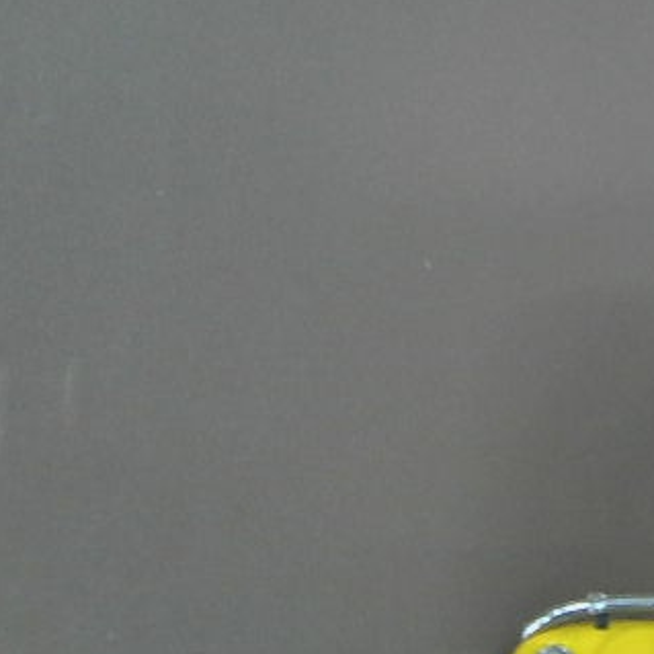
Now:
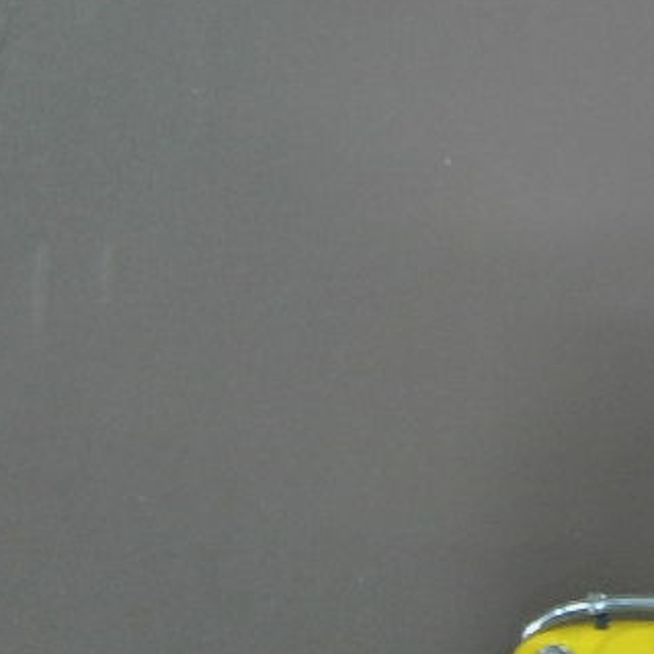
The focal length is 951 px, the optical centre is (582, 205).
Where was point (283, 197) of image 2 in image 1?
[241, 278]
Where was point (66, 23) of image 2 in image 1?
[7, 93]
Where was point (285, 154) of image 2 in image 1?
[243, 231]
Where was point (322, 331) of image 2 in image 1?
[284, 422]
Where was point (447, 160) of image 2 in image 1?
[415, 233]
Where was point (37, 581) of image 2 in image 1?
out of view
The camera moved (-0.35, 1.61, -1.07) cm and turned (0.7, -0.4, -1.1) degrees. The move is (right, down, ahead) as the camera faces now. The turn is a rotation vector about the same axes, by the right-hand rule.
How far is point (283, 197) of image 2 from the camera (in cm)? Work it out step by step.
Same point in image 1: (241, 278)
Lens distortion: small
With the camera's turn undone = (241, 278) rotated by (-0.7, 0.4, 1.1) degrees = (247, 283)
Parallax in y = 283 − 197 = 86 px
Pixels from centre = 283 − 205 = 78 px
Depth = (focal length × move down − pixels from centre × move ahead) / parallax = (951 × 1.61 − 78 × (-1.07)) / 86 = (1531.11 − (-83.46)) / 86 = 1614.57 / 86 = 18.8 cm
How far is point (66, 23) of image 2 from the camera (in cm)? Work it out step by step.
Same point in image 1: (7, 93)
Lens distortion: small
With the camera's turn undone = (7, 93) rotated by (-0.7, 0.4, 1.1) degrees = (19, 94)
Parallax in y = 94 − 23 = 71 px
Pixels from centre = 94 − 205 = -111 px
Depth = (focal length × move down − pixels from centre × move ahead) / parallax = (951 × 1.61 − (-111) × (-1.07)) / 71 = (1531.11 − 118.77) / 71 = 1412.34 / 71 = 19.9 cm
